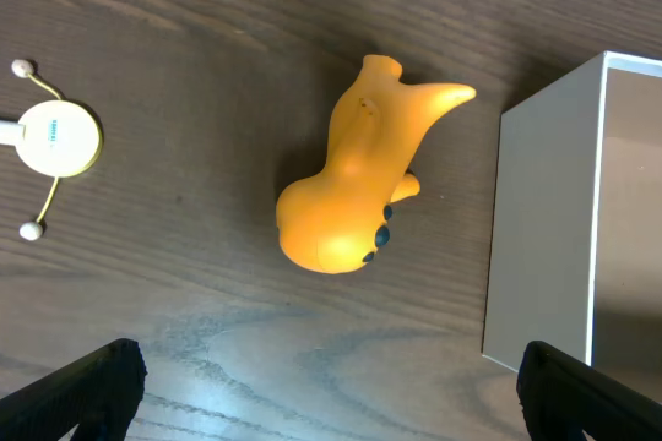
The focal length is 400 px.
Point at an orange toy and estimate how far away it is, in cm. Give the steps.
Position in the image: (335, 212)
Opposite edges: (304, 267), (415, 86)
Size in pixels = √((415 - 304)² + (267 - 86)²) = 212 px
True size ≈ 12.8 cm
Depth = focal length · true size / size in pixels = 400 · 12.8 / 212 = 24.2 cm
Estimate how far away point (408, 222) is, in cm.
29.4
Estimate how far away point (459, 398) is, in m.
0.287
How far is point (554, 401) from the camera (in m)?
0.079
